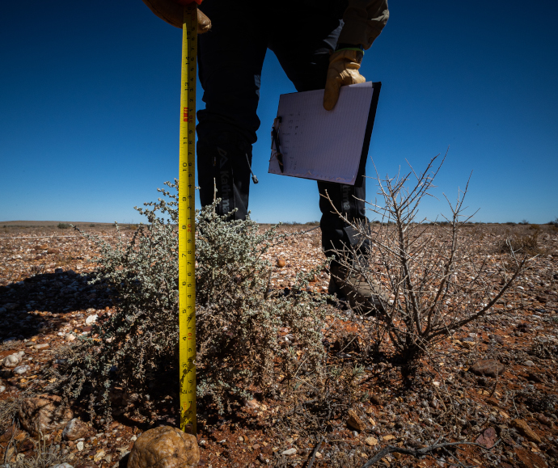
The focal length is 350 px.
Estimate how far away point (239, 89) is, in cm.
60.7
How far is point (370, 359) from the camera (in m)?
0.553
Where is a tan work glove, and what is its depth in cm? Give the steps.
Location: (341, 74)
Edges: (325, 109), (354, 50)
Span in pixels = √((354 - 325)² + (109 - 50)²) = 66 px
Actual span ≈ 12.1 cm
Distance = focal length × actual span / span in pixels = 350 × 12.1 / 66 = 64.2 cm
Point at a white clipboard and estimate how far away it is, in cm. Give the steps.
Location: (324, 134)
Edges: (269, 165), (377, 105)
Span in pixels = √((377 - 269)² + (165 - 105)²) = 124 px
Actual span ≈ 24.3 cm
Distance = focal length × actual span / span in pixels = 350 × 24.3 / 124 = 68.6 cm
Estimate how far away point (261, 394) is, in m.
0.479
